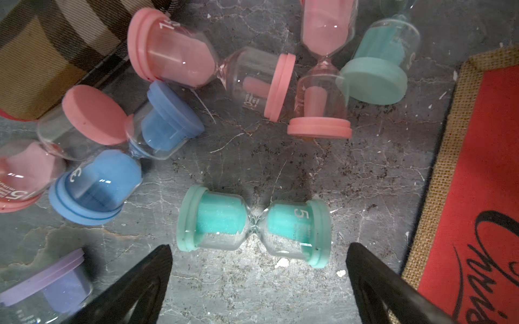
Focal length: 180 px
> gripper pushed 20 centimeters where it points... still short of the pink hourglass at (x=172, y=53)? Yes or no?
no
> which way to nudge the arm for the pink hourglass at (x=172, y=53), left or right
left
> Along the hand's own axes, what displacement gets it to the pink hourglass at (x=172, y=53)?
5.8 centimeters to the left, 9.0 centimeters up, 7.6 centimeters forward
